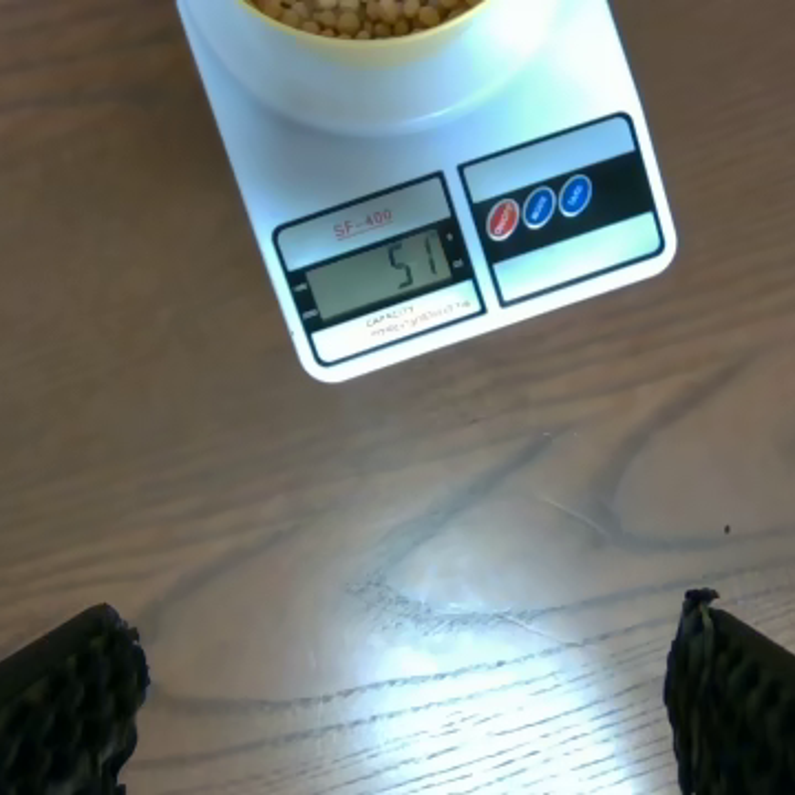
Q: What is the current distance between the fingertips and the white scale at pixel (425, 244)? No need to be exact.
A: Estimated at 8 inches.
